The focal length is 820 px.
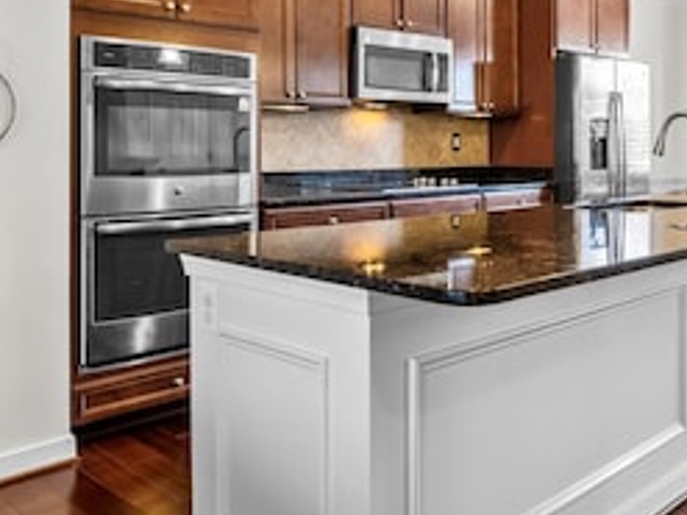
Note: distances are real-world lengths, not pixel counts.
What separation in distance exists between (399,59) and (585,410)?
9.59 feet

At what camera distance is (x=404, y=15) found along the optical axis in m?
4.64

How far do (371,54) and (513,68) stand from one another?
4.78 feet

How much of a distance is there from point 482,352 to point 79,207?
192cm

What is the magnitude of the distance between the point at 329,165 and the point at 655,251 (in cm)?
328

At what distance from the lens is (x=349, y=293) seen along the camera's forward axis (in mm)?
1653

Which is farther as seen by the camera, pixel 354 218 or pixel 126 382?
pixel 354 218

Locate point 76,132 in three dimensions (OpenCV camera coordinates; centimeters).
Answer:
(-96, -48, 320)

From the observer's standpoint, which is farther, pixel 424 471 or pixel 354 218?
pixel 354 218

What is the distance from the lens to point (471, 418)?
1856 mm

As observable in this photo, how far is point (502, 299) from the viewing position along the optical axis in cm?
136

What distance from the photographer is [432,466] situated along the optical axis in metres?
1.79

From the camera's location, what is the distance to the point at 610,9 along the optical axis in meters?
5.76

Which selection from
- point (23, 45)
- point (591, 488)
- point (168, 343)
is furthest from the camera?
point (168, 343)

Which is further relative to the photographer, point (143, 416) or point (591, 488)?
point (143, 416)

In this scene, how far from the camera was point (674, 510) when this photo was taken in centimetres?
246

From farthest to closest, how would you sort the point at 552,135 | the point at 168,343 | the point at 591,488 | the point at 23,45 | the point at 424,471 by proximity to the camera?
the point at 552,135 > the point at 168,343 > the point at 23,45 > the point at 591,488 > the point at 424,471

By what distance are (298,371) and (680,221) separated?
4.42 feet

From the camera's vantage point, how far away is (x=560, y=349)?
80.5 inches

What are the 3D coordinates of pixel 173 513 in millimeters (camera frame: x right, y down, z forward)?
(-483, 758, 2716)

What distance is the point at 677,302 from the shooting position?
244 centimetres

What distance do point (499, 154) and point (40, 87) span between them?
3.51 metres

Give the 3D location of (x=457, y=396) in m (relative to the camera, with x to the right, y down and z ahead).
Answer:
(0.26, 0.30, 1.82)
